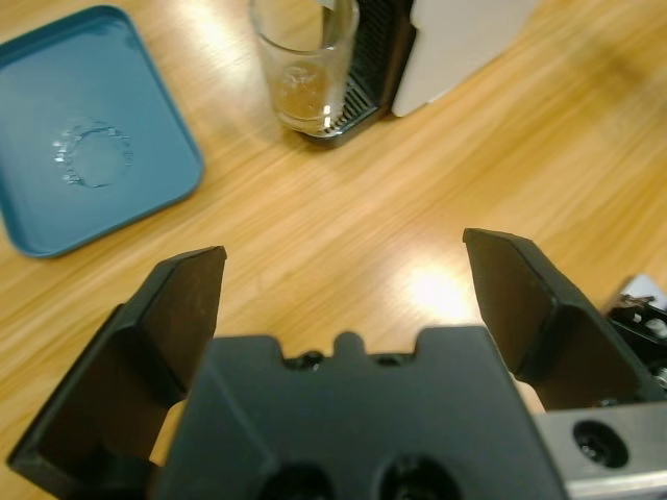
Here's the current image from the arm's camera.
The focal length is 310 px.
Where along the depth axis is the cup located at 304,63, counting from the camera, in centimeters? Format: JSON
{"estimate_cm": 20.4}
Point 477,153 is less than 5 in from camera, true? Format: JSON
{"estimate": false}
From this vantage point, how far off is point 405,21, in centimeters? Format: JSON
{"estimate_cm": 20.9}
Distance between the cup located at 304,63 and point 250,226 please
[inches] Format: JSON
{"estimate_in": 5.3}
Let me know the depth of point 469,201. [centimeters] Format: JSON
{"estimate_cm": 30.6}
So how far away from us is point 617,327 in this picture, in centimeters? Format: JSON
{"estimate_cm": 27.1}
